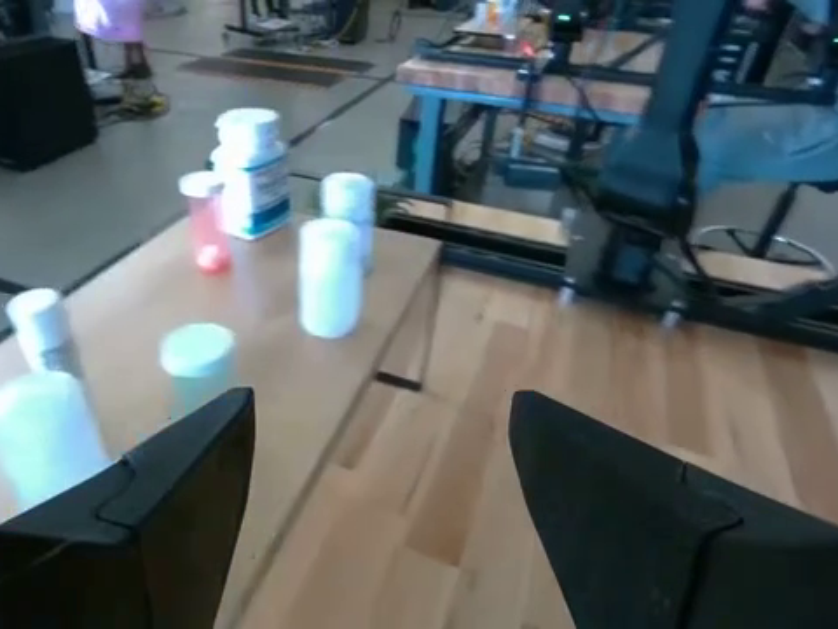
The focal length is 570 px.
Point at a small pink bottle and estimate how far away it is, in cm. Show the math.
Position in the image: (201, 222)
Opposite edges: (198, 171), (211, 272)
Apparent size = sqrt((211 - 198)**2 + (272 - 171)**2) = 102 px
Physical size ~ 6.6 cm
Depth = focal length * physical size / apparent size = 570 * 6.6 / 102 = 36.9 cm
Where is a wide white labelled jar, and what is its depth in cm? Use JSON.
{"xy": [248, 168], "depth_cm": 39.1}
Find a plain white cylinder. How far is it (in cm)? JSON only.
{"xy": [330, 276], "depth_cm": 30.5}
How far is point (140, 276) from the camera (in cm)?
37.7
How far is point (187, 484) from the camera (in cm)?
6.9
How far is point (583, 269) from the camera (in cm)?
63.6
